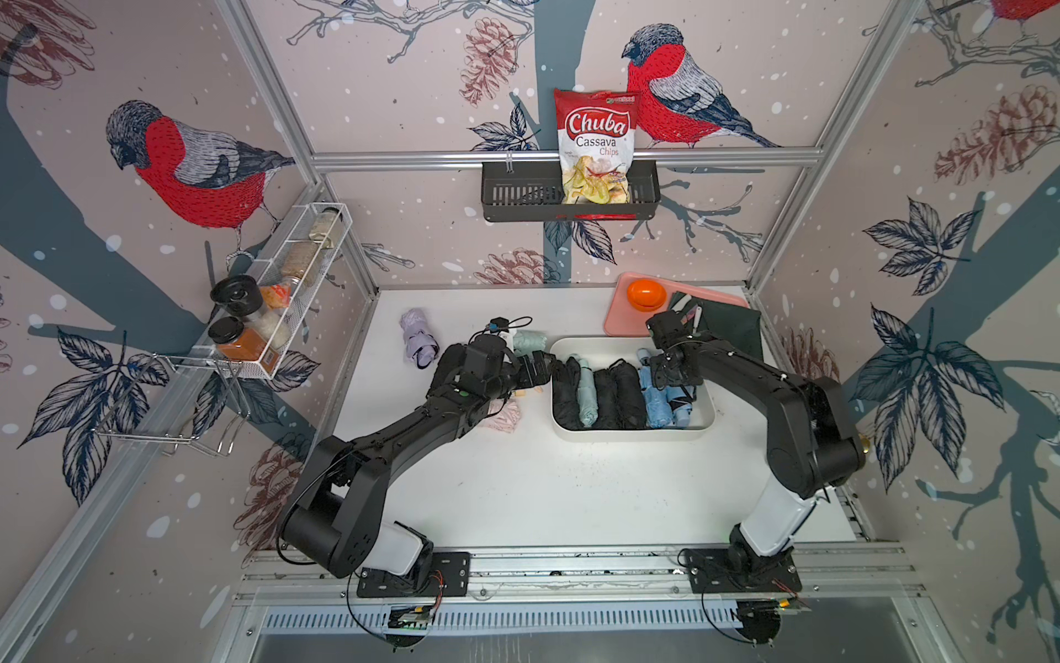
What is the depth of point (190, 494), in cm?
65.8
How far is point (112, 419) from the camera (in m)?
0.540
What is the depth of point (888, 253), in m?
0.787
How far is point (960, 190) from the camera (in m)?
0.651
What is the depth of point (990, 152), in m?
0.606
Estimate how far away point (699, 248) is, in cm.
120.8
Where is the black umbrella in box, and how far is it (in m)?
(565, 394), 0.926 m
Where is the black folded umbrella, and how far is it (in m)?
(610, 401), 0.924 m
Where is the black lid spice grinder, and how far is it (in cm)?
(240, 295), 62.8 cm
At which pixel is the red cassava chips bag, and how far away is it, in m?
(597, 129), 0.827 m
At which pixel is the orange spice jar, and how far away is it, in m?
(234, 341), 0.605 m
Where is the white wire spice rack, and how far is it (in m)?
(256, 321), 0.659 m
